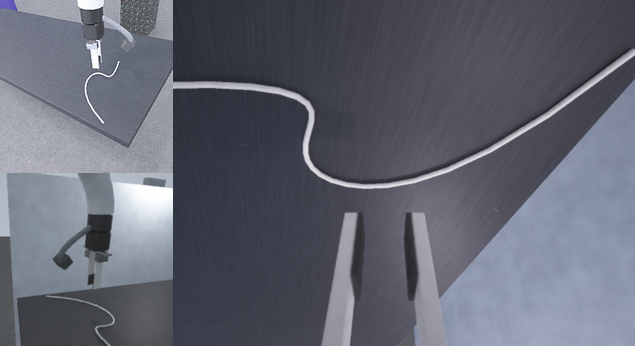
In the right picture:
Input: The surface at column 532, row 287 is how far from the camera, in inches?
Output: Close to 25.3 in.
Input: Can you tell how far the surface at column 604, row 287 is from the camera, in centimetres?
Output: 49.2 cm or so.
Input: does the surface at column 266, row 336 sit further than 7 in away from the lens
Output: Yes.
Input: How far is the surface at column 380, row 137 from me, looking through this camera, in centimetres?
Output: I'd estimate 18.7 cm.
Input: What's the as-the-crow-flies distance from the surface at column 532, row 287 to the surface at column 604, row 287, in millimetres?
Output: It comes to 178 mm.
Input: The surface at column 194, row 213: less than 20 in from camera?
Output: Yes.
